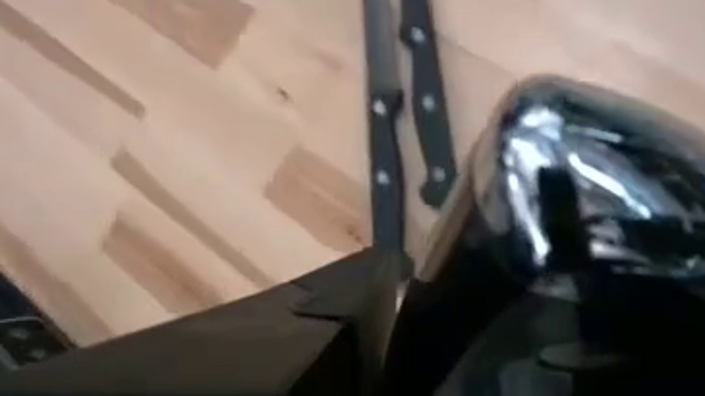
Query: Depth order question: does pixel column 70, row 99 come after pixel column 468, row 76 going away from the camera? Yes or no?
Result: yes
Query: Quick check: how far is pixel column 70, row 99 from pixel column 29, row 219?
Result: 8.3 cm
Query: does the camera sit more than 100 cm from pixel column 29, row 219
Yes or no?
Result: no
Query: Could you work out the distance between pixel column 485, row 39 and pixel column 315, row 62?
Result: 10.1 cm
